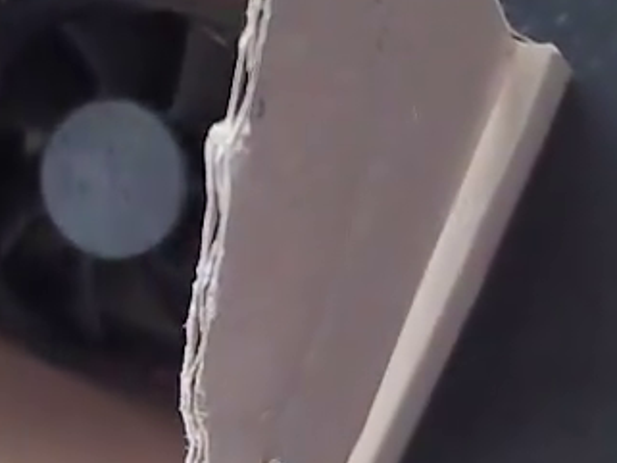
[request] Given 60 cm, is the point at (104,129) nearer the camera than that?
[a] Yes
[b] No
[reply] [a] Yes
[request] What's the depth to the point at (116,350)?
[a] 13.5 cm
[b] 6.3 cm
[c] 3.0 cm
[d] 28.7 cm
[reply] [d] 28.7 cm
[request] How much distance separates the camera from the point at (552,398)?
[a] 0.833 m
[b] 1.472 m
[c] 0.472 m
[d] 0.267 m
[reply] [d] 0.267 m
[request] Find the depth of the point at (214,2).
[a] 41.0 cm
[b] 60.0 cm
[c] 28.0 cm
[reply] [c] 28.0 cm
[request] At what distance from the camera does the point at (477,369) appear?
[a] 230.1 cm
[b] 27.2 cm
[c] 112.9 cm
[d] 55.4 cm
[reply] [b] 27.2 cm
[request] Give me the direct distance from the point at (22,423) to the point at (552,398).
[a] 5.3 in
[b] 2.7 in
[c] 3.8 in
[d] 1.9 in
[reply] [a] 5.3 in
